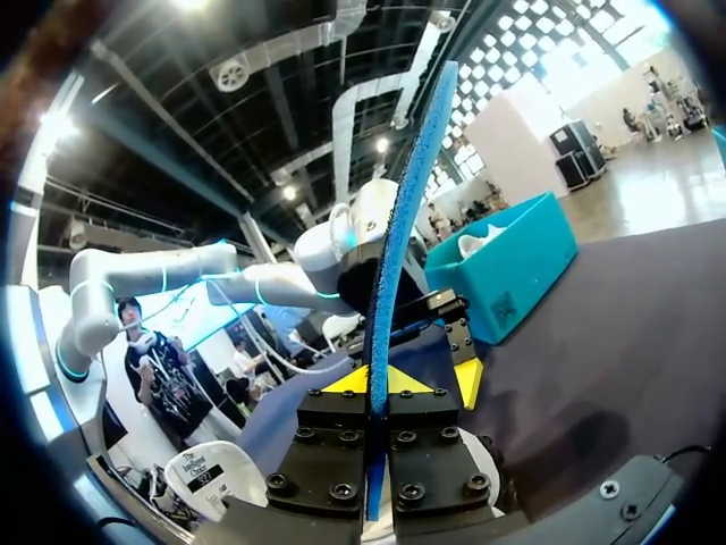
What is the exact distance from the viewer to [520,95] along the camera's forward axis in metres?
3.44

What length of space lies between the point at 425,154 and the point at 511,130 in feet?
19.95

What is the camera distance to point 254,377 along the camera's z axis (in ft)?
10.71

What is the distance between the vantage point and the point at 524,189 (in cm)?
467.8

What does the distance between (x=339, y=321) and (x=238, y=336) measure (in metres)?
2.85

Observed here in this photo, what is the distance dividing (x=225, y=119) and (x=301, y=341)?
4.74 metres

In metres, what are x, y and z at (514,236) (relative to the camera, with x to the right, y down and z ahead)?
(0.214, -0.067, 0.331)

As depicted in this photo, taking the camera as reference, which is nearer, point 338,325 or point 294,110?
point 338,325

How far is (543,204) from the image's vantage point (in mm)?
351

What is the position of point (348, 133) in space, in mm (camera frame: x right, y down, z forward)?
(-820, -3959, 5597)

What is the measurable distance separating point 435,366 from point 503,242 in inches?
9.13

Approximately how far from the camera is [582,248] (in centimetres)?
37.0

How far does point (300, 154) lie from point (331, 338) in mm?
5941

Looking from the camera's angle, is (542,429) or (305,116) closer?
(542,429)

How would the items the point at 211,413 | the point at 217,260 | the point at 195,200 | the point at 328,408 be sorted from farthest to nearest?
1. the point at 195,200
2. the point at 211,413
3. the point at 217,260
4. the point at 328,408

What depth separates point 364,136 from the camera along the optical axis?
21.270ft

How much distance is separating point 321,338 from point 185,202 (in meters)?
5.35

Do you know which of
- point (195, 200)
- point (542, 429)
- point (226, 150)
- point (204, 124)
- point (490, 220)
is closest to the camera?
point (542, 429)

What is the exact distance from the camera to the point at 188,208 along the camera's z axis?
462.0 centimetres

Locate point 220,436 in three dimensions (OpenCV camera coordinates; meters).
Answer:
(-1.001, 0.993, 1.013)

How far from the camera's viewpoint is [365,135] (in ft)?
21.29

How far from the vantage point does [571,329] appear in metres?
0.23
